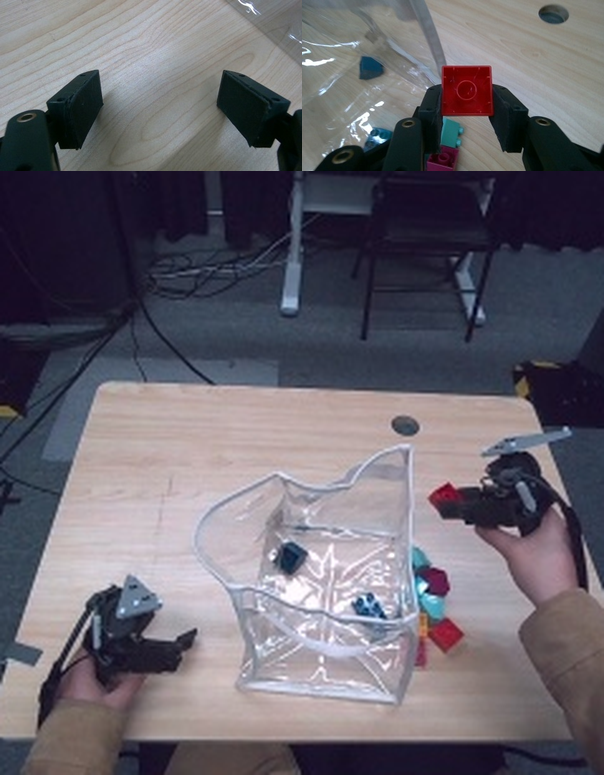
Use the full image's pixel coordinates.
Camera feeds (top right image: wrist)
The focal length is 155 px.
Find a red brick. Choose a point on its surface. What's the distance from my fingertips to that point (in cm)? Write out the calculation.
Where the fingertips would meet: at (464, 97), depth ≈ 11.2 cm
Red brick: at (466, 91), depth ≈ 10.1 cm
Ahead = object depth − fingertip depth = 10.1 − 11.2 = -1.1 cm
Right of the fingertips ≈ 0.0 cm
Down from the fingertips ≈ -0.5 cm
Straight-line distance = √(ahead² + right² + down²) = √((-1.1)² + 0.0² + (-0.5)²) = 1.2 cm
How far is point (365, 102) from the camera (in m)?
0.253
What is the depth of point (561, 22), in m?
0.278
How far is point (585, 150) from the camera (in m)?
0.060
